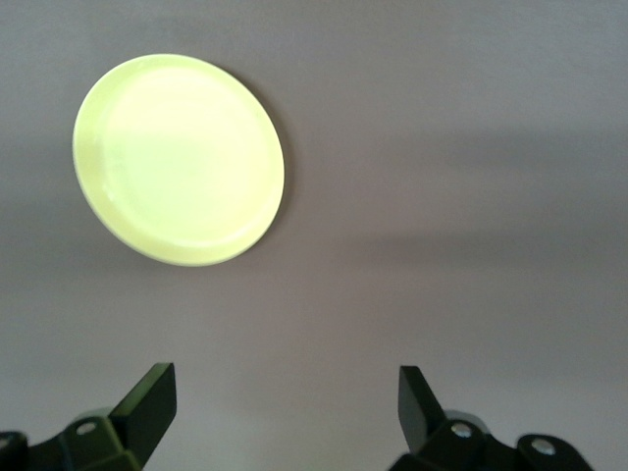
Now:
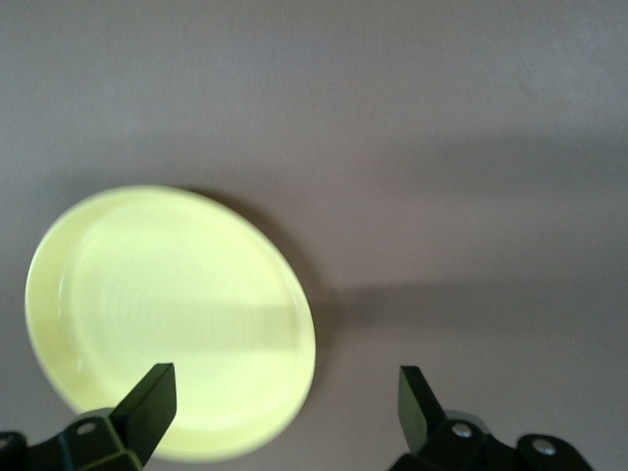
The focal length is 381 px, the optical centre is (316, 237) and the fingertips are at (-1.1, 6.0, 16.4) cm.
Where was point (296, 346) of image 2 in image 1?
[268, 190]
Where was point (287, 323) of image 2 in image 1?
[266, 174]
